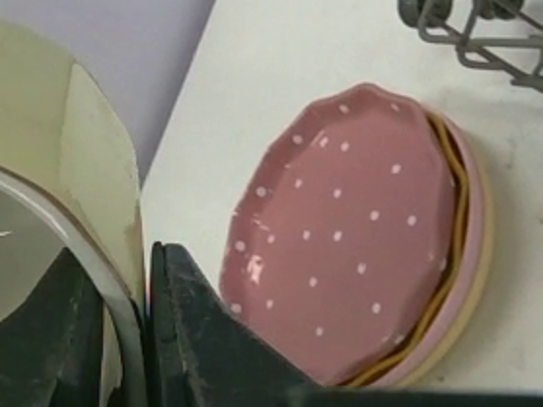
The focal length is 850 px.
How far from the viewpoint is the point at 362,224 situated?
53.0cm

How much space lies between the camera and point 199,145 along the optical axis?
2.636ft

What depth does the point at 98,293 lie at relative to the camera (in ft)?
0.38

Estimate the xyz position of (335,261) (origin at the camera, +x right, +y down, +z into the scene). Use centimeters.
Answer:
(3.7, 3.5, 53.7)

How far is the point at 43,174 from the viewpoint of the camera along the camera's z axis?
11.4cm

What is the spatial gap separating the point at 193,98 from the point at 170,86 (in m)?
0.06

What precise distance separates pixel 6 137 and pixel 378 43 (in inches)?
22.16

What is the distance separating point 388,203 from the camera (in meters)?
0.52

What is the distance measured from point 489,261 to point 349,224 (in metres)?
0.08

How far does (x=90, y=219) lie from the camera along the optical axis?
11.6cm

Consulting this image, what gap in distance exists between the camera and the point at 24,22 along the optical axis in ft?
2.57

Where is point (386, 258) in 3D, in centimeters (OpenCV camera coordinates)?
(6.3, 3.0, 50.4)

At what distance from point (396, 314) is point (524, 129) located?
142 mm

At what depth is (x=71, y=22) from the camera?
31.90 inches

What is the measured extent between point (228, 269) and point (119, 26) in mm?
351

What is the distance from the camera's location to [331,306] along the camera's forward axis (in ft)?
1.73

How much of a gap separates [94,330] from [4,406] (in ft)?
0.10

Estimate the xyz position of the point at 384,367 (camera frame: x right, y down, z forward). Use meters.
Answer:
(0.059, 0.088, 0.480)
